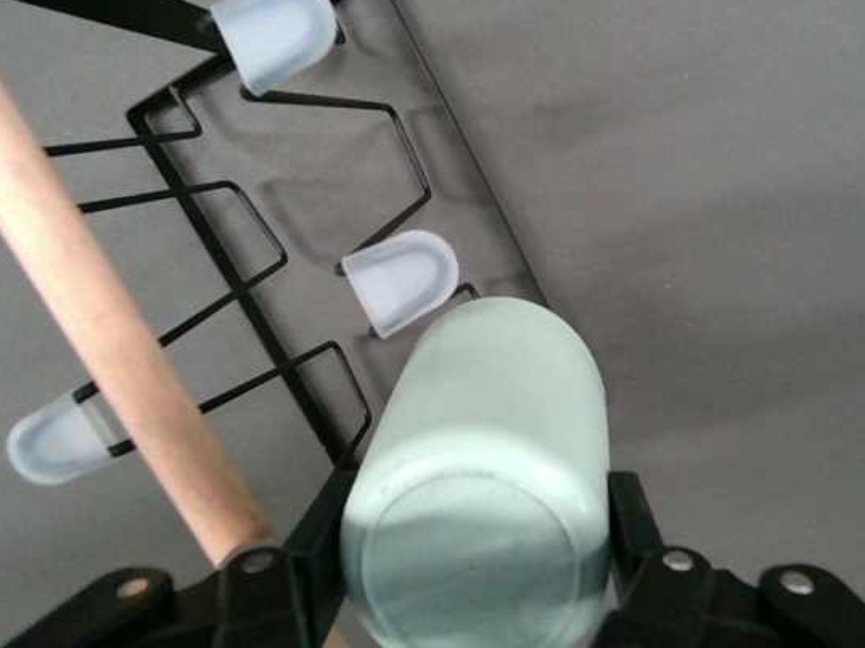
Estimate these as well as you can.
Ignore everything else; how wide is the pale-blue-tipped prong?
I'd estimate 1.0 inches.
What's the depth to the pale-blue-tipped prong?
Roughly 5.6 inches.
